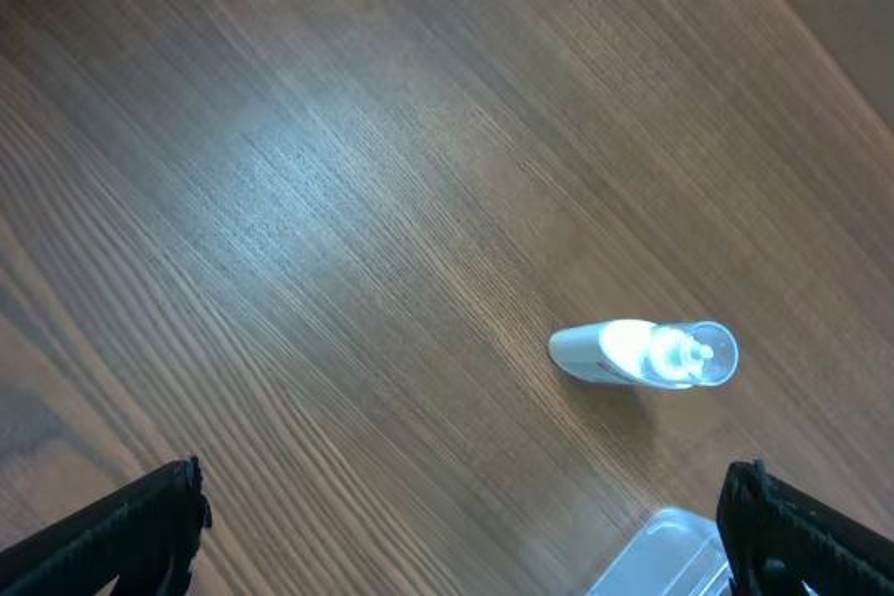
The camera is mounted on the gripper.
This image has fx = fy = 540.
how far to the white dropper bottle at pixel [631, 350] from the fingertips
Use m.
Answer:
0.205 meters
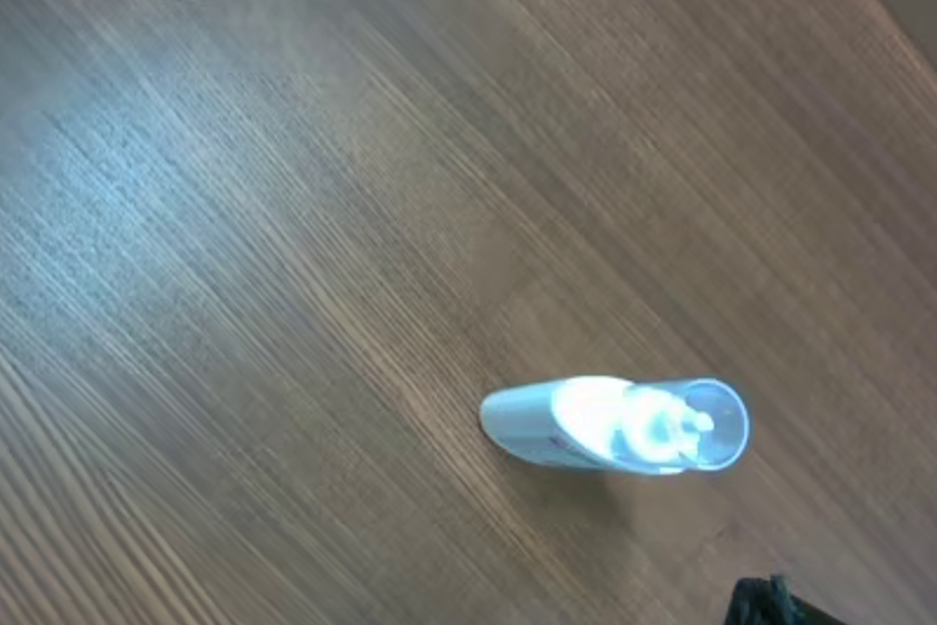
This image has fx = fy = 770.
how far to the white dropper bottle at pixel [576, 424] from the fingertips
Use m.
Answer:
0.205 meters
